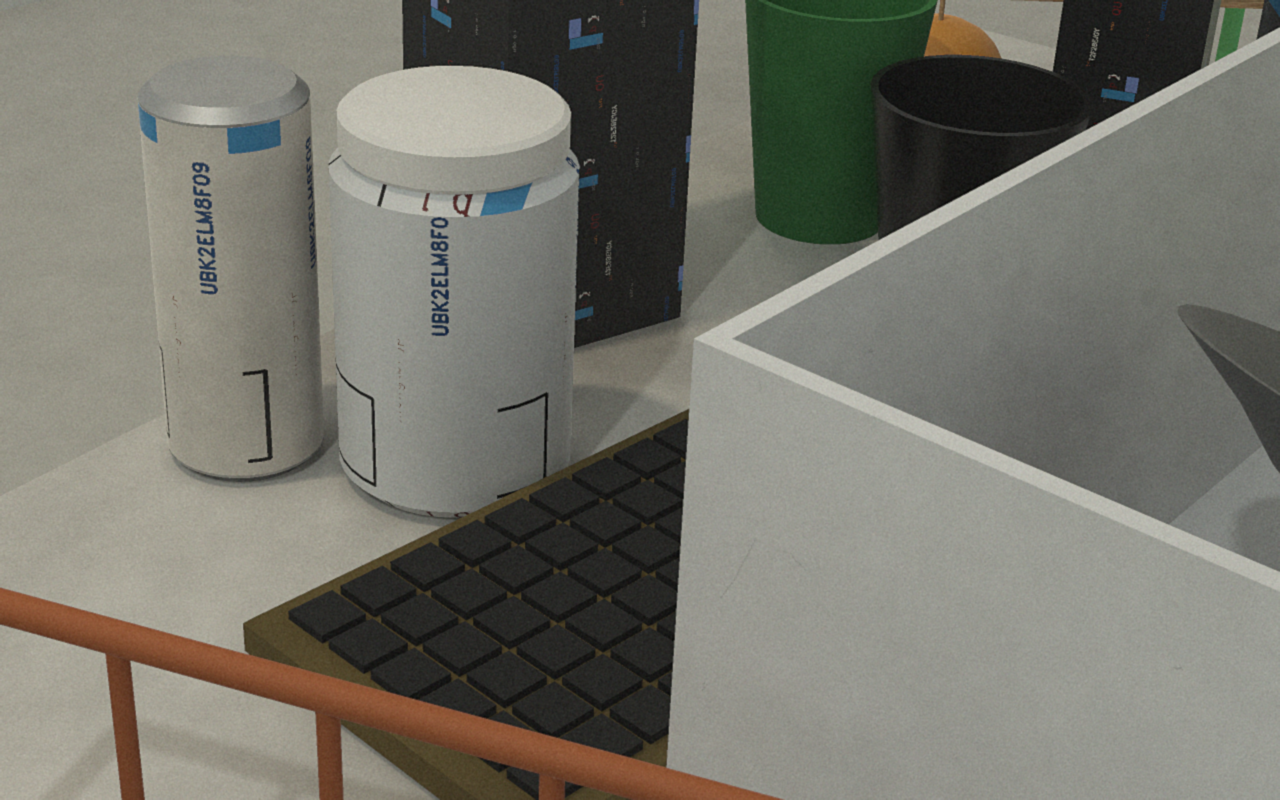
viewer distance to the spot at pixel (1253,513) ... 680 millimetres
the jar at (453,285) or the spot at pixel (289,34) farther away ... the spot at pixel (289,34)
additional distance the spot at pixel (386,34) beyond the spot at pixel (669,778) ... 2417 millimetres
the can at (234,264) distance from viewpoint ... 631 millimetres
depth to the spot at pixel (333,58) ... 2727 millimetres
